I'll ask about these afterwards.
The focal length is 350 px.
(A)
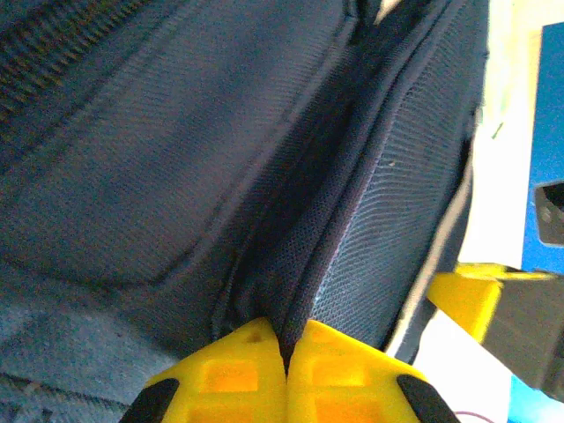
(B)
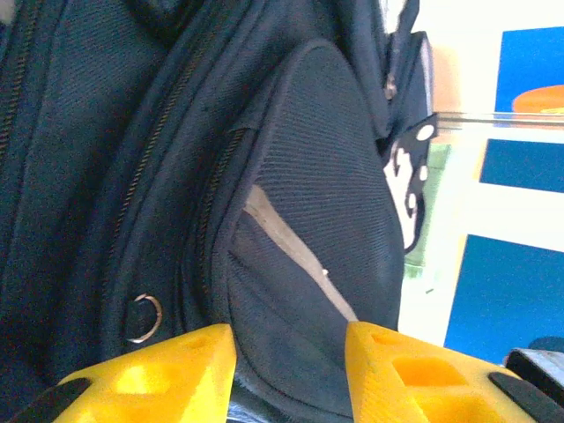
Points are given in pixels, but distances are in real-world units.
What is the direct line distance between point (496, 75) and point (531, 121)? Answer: 6.6 inches.
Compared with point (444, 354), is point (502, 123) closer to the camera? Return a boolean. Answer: False
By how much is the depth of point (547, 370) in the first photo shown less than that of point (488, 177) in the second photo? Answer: 21.4 inches.
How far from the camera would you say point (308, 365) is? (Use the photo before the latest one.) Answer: 2.7 inches.
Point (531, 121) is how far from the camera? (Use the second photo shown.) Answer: 26.7 inches.
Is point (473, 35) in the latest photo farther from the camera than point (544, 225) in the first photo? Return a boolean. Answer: True
